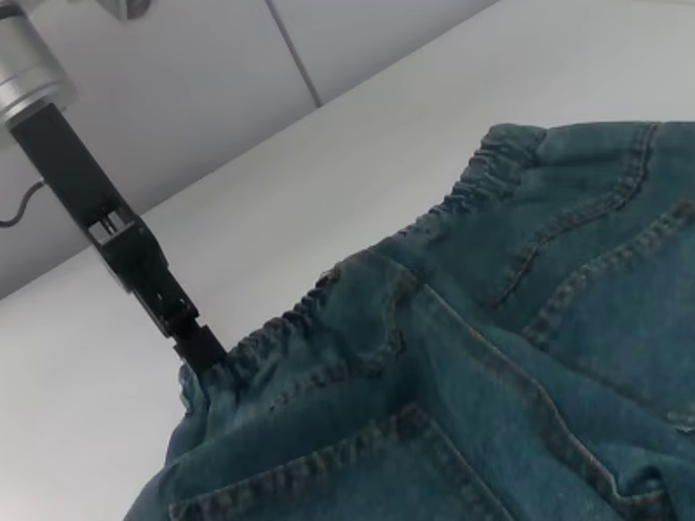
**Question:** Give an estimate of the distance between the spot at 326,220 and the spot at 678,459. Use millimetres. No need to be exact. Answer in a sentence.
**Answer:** Taking depth into account, the spot at 326,220 and the spot at 678,459 are 378 millimeters apart.

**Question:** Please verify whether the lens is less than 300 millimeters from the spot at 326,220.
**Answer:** no

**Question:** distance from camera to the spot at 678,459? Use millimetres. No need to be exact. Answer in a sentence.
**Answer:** Looking through the camera, the spot at 678,459 is about 326 millimeters away.

